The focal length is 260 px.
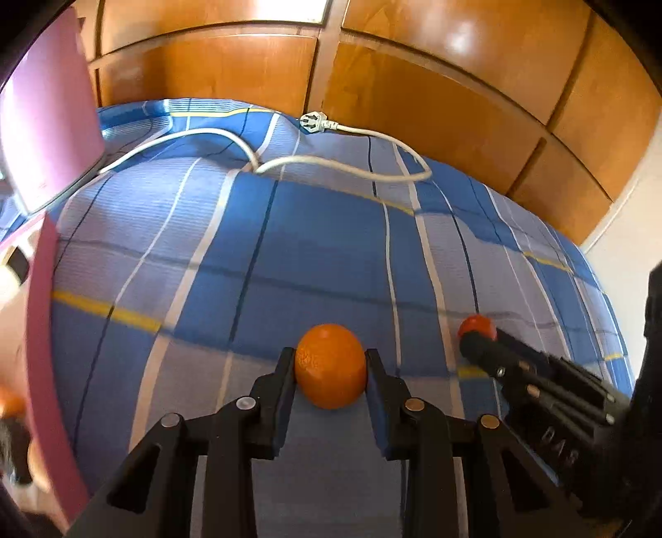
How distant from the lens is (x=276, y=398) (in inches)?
3.23

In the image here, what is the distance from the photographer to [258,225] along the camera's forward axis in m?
0.17

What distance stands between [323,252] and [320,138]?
192 millimetres

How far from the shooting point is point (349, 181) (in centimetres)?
23.0

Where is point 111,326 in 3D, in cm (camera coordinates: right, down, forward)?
(-12.4, 2.2, 10.5)

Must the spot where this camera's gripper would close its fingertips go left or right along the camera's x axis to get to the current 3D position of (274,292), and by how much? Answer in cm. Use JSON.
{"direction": "left", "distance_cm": 3.2}

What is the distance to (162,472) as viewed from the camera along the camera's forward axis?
4.2 centimetres

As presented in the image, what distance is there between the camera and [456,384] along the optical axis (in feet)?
0.46

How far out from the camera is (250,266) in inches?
6.09

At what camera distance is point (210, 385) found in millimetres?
107

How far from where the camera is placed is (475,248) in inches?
8.36

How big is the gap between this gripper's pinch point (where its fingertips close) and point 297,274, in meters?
0.06

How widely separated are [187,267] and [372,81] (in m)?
0.32

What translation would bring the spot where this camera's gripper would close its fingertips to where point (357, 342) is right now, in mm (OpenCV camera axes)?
(13, -10, -18)

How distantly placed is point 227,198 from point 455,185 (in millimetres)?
282

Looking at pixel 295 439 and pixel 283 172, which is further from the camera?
pixel 283 172

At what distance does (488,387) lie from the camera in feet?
0.46

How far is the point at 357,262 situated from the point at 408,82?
0.28 m

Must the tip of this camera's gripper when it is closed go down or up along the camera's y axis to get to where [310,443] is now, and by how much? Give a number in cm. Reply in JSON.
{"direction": "down", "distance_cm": 3.8}

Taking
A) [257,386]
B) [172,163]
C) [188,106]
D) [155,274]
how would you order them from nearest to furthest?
1. [257,386]
2. [155,274]
3. [172,163]
4. [188,106]

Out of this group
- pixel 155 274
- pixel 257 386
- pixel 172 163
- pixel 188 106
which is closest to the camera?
pixel 257 386

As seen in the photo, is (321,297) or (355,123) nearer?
(321,297)

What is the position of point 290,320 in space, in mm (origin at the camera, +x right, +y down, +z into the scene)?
(-22, 18, 141)

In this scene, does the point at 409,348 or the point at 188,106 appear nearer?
the point at 409,348

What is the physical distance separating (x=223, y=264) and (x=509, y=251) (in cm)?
29.8

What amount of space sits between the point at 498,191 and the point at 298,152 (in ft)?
1.21

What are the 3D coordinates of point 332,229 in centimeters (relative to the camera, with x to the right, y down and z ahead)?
(0.3, -4.5, 18.7)
